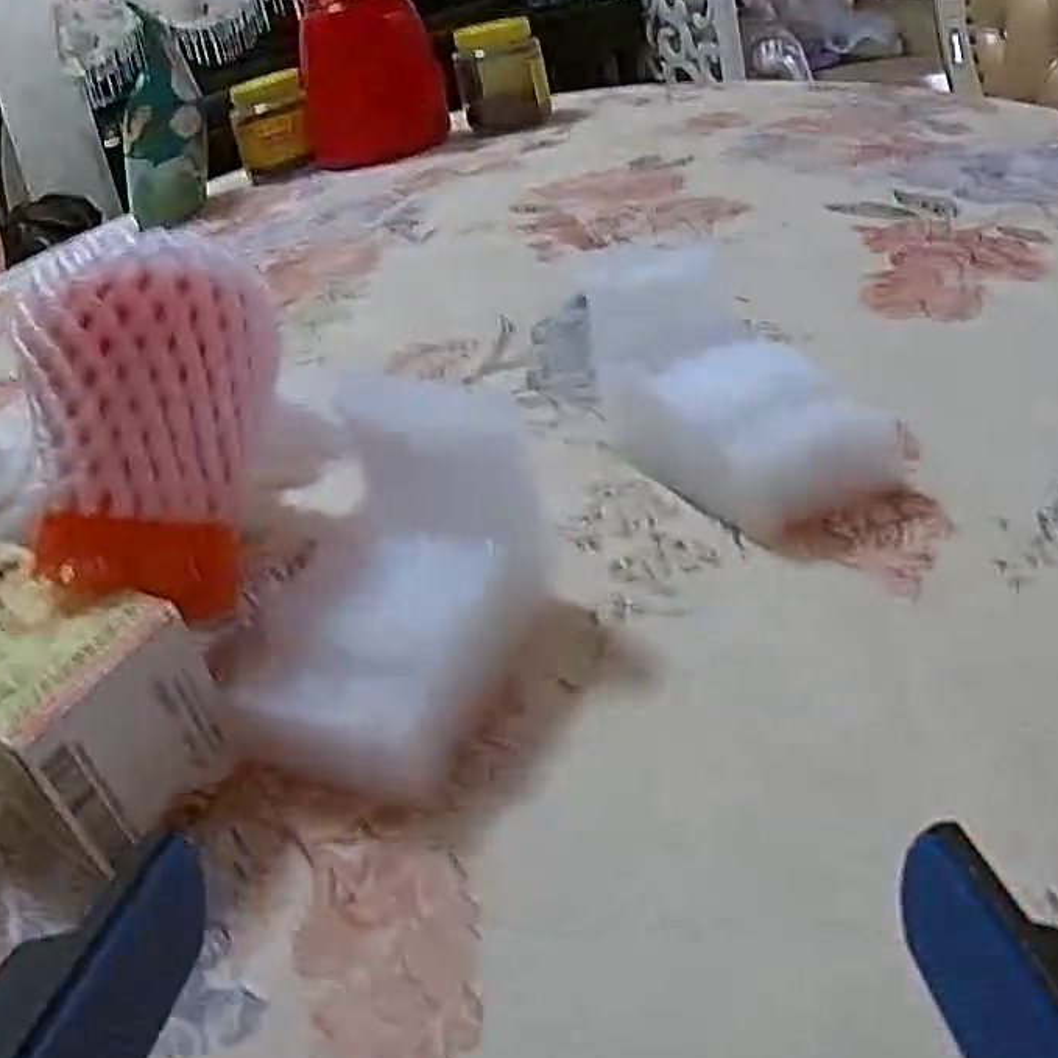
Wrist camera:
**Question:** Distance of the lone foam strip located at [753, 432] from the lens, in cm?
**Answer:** 26.6 cm

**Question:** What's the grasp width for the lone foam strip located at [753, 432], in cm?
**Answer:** 5.9 cm

